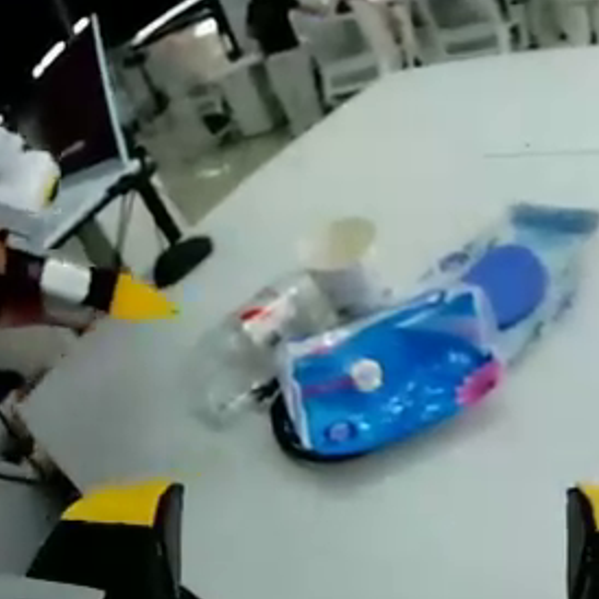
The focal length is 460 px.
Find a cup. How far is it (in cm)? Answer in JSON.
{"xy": [337, 283], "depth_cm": 33.3}
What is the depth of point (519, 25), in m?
2.589
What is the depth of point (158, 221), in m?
0.815
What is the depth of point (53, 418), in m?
0.432
